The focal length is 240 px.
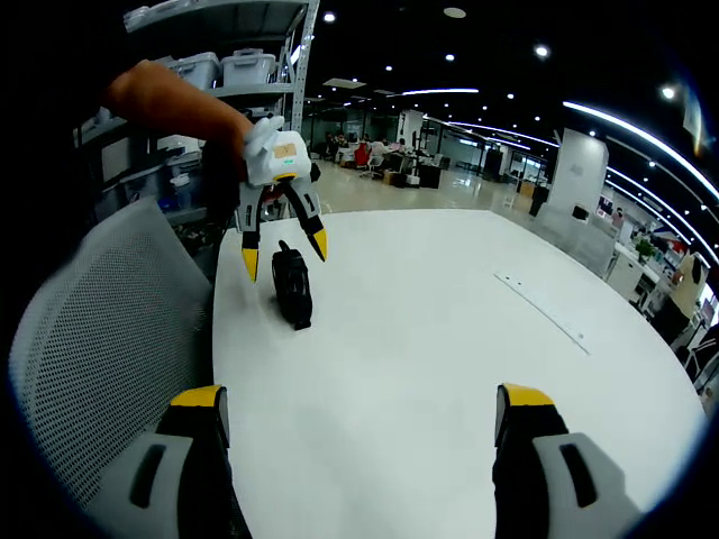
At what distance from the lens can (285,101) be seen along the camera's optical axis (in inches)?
46.54

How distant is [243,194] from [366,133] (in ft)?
21.851

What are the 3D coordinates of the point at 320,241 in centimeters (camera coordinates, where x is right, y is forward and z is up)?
(-6.1, 33.3, 5.2)

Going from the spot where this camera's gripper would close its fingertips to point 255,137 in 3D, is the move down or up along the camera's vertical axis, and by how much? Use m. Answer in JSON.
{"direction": "up", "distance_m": 0.213}

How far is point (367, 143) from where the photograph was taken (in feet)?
15.838

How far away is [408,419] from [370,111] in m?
7.005

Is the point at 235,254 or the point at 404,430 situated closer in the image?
the point at 404,430

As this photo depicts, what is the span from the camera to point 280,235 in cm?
56.7

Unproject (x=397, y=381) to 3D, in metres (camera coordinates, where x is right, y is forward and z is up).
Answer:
(0.040, 0.263, -0.123)

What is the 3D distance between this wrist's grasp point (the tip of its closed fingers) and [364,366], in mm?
159

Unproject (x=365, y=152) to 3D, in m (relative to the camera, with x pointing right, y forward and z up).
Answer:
(0.056, 4.931, 2.906)

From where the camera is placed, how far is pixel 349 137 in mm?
5708

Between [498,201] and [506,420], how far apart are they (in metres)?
5.366

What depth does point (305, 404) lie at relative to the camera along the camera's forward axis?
0.226 meters

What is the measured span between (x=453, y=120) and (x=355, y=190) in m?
3.915

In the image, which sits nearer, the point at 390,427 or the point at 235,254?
the point at 390,427

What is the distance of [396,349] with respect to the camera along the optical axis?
30.5 centimetres

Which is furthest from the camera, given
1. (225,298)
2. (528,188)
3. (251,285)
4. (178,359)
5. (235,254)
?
(528,188)

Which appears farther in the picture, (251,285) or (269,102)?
(269,102)

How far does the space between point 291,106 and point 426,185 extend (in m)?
4.507

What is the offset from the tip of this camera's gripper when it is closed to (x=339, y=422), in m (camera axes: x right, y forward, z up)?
(-0.028, 0.087, -0.088)

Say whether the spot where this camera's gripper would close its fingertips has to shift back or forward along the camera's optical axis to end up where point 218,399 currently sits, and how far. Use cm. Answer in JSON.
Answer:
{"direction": "back", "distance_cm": 4.0}

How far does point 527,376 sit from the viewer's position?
10.40 inches

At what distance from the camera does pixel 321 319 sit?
341 mm

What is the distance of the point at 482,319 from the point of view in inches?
14.47

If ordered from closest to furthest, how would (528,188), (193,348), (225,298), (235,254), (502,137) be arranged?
1. (193,348)
2. (225,298)
3. (235,254)
4. (528,188)
5. (502,137)

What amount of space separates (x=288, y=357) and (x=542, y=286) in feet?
1.953
